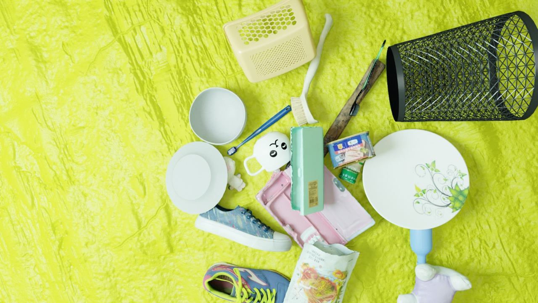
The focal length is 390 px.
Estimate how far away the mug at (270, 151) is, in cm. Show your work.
Edge pixels: (244, 159), (290, 159)
Real span parallel to the image plane ≈ 10.5 cm
Span in the image = 290 - 244 = 46 px
Distance from the camera = focal length × real span / span in the image = 390 × 10.5 / 46 = 89.0 cm
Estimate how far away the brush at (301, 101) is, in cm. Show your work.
Edge pixels: (325, 14), (309, 123)
Real span parallel to the image plane ≈ 25.8 cm
Span in the image = √((325 - 309)² + (123 - 14)²) = 110 px
Distance from the camera = focal length × real span / span in the image = 390 × 25.8 / 110 = 91.5 cm
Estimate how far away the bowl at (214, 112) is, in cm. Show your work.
Edge pixels: (189, 116), (247, 116)
Real span parallel to the image plane ≈ 13.7 cm
Span in the image = 247 - 189 = 58 px
Distance from the camera = focal length × real span / span in the image = 390 × 13.7 / 58 = 92.1 cm
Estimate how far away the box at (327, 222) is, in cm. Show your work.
Edge pixels: (279, 171), (345, 244)
Real span parallel to the image plane ≈ 22.9 cm
Span in the image = √((345 - 279)² + (244 - 171)²) = 98 px
Distance from the camera = focal length × real span / span in the image = 390 × 22.9 / 98 = 91.1 cm
